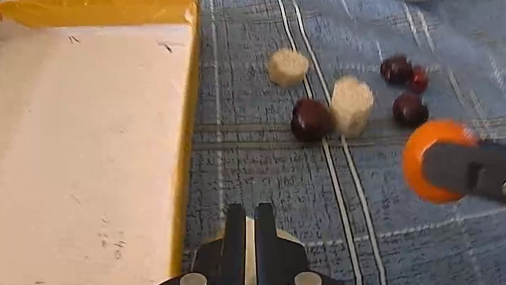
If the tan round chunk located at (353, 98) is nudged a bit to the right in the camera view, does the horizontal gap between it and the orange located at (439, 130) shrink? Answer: yes
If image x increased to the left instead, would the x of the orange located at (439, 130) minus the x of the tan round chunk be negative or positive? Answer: negative
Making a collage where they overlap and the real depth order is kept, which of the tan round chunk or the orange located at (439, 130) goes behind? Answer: the tan round chunk
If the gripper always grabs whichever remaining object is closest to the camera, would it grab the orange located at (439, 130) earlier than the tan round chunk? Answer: yes
